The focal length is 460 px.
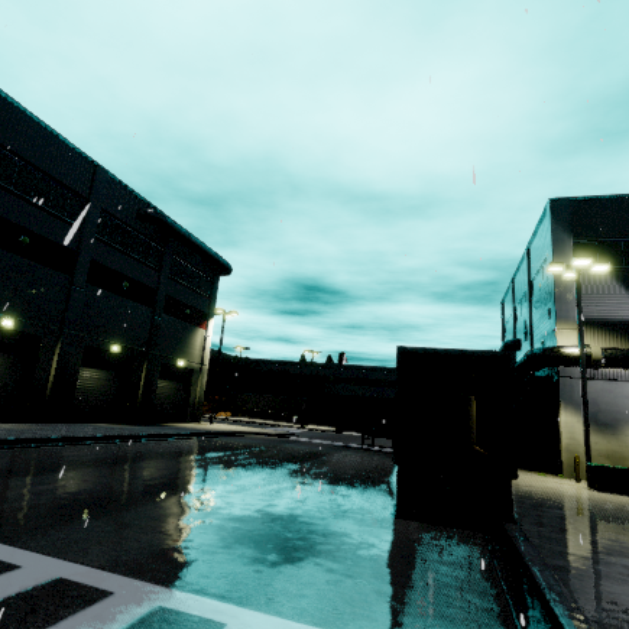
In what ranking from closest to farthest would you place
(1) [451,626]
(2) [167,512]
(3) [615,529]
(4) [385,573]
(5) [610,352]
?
(1) [451,626] < (4) [385,573] < (2) [167,512] < (3) [615,529] < (5) [610,352]

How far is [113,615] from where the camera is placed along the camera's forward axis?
186 inches

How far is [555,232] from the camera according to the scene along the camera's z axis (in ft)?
87.9

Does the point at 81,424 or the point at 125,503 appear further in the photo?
the point at 81,424

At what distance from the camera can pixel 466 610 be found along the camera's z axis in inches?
242

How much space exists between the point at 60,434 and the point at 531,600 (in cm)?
1818

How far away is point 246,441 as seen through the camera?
28.9 metres

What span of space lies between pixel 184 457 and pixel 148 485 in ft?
21.0

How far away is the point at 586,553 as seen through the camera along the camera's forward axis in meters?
8.87

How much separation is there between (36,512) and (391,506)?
845cm

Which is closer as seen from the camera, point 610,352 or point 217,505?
point 217,505

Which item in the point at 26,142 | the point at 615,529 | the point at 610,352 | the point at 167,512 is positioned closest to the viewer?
the point at 167,512

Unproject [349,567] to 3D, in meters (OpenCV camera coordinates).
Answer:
(0.47, 3.80, 7.24)

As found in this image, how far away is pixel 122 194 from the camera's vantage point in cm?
2852

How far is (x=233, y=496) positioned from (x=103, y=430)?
1451 centimetres

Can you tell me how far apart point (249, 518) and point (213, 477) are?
4.83 m

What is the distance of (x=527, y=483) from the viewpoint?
64.5ft

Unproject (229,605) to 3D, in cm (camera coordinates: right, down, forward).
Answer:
(-101, 330, 536)

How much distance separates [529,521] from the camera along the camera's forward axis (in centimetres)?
1136

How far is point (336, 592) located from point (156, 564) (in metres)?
2.43

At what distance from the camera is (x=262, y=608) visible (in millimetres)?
5404

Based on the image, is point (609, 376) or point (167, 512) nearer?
point (167, 512)

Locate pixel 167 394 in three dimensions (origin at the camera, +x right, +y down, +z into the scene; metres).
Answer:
(-11.50, 6.07, 34.94)
